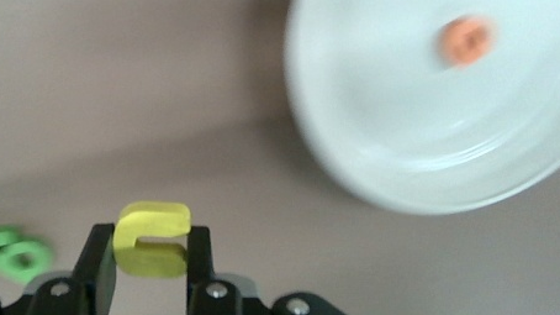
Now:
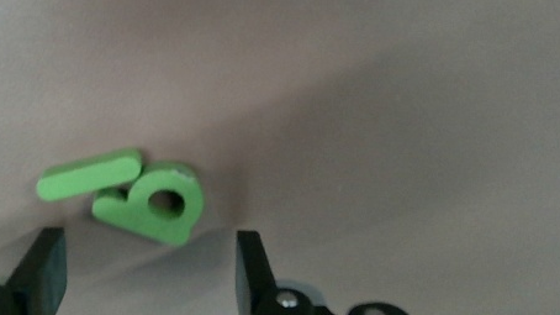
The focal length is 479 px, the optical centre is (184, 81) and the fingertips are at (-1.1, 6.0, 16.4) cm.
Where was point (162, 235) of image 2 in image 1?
[17, 278]
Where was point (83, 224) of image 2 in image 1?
out of view
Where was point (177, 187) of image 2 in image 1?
[33, 252]
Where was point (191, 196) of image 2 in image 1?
[41, 258]
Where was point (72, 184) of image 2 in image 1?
out of view
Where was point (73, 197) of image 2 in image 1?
out of view
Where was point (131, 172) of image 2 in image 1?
[7, 240]
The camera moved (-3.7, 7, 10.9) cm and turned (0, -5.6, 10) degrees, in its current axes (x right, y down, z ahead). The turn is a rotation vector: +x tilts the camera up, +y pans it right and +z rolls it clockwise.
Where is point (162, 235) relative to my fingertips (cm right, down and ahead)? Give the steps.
Match in image 1: (17, 278)
Lens distortion: too large to triangulate
Estimated depth ~ 15.2 cm
Right of the camera = (x - centre x) * depth / focal length = (162 - 184) * 15.2 / 479 = -0.7 cm
Down from the camera = (y - centre y) * depth / focal length = (235 - 81) * 15.2 / 479 = 4.9 cm
Offset = (right, down, depth) - fingertips = (-0.7, 4.9, 15.2) - (-1.1, 6.0, 16.4) = (0.4, -1.1, -1.2) cm
Would closing now pinch that exact spot? maybe
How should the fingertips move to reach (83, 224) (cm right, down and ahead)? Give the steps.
Match in image 1: out of view, so can't triangulate
Estimated depth ~ 15.7 cm
Right of the camera = (x - centre x) * depth / focal length = (83 - 184) * 15.7 / 479 = -3.3 cm
Down from the camera = (y - centre y) * depth / focal length = (224 - 81) * 15.7 / 479 = 4.7 cm
Offset = (right, down, depth) - fingertips = (-3.3, 4.7, 15.7) - (-1.1, 6.0, 16.4) = (-2.2, -1.3, -0.7) cm
Would closing now pinch that exact spot? maybe
